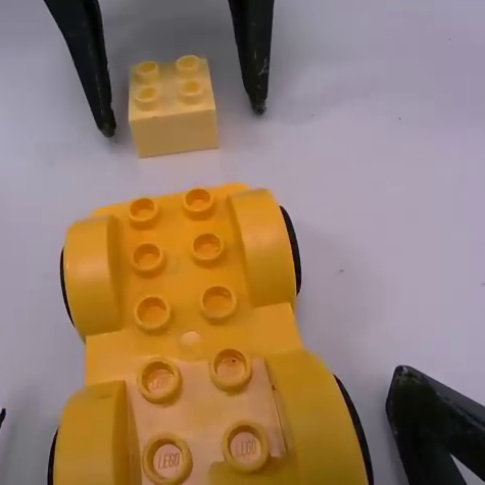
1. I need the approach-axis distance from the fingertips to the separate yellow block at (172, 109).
Close to 3.2 inches.
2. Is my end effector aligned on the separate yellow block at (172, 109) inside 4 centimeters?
no
